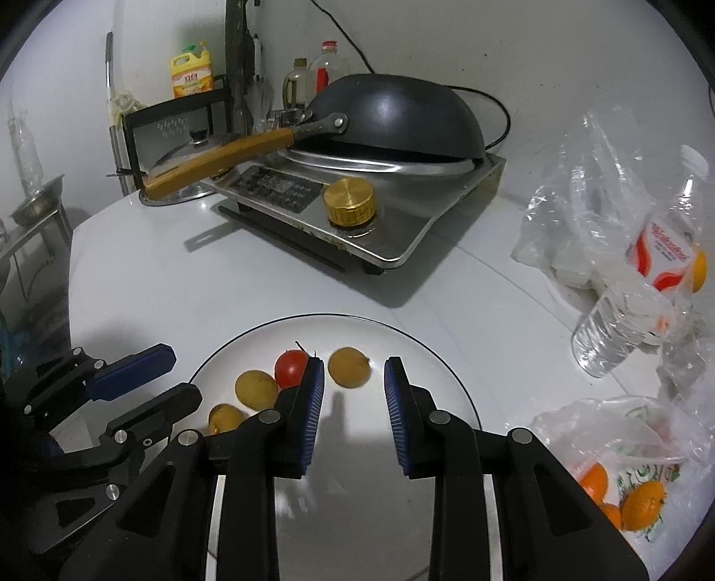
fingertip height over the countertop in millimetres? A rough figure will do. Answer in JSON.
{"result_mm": 59}
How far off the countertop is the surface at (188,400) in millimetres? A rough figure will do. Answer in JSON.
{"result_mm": 58}
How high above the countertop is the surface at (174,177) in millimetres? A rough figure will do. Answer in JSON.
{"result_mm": 102}
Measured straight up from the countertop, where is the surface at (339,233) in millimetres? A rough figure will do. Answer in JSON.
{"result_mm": 65}
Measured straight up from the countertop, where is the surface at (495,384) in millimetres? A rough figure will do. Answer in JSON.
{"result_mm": 0}
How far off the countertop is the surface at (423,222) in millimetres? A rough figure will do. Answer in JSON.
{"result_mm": 76}
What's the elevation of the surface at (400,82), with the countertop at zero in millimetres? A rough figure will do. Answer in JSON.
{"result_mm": 184}
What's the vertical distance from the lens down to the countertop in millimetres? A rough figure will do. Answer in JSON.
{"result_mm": 174}
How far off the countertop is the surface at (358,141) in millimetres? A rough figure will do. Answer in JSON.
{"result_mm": 103}
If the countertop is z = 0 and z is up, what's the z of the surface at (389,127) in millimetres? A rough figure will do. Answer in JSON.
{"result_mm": 123}
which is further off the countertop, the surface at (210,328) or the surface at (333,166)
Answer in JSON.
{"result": "surface at (333,166)"}
